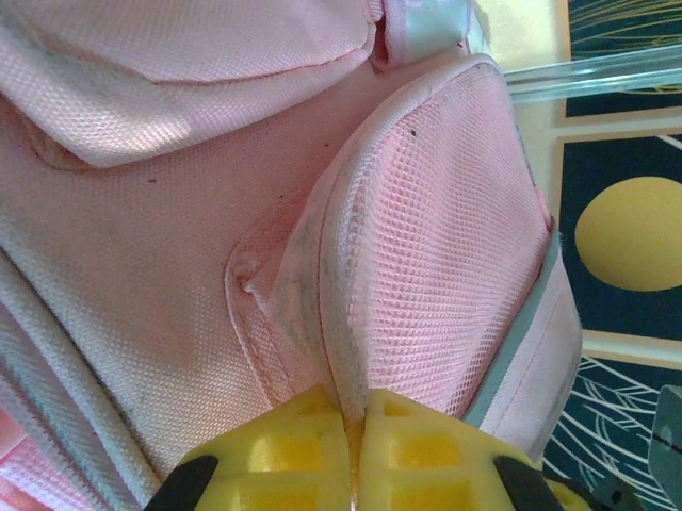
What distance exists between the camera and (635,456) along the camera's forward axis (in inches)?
24.56

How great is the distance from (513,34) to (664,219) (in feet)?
1.182

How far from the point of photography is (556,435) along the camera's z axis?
67.6 cm

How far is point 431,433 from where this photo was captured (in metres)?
0.072

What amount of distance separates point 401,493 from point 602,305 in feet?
2.393

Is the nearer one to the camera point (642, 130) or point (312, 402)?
point (312, 402)

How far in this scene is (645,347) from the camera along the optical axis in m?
0.630

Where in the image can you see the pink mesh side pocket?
(437, 245)

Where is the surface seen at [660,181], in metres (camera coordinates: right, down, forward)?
(0.491, -0.117, 0.638)

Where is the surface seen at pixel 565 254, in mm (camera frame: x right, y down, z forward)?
(374, -5, 692)

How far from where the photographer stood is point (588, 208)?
682 millimetres

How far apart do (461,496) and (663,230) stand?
746 mm

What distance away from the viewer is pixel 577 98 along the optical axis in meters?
0.700

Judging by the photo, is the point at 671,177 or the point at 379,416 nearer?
the point at 379,416

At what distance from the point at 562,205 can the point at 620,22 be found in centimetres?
26.8

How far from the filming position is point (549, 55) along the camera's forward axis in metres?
0.662

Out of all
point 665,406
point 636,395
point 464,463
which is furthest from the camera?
point 636,395

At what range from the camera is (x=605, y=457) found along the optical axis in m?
0.642
